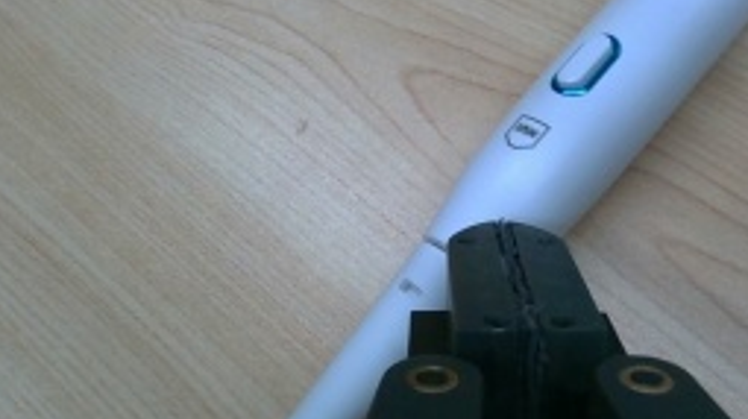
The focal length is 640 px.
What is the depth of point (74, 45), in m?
0.158
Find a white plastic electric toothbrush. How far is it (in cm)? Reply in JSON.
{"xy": [588, 104], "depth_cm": 12.7}
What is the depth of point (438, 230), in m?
0.108
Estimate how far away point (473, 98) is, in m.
0.144
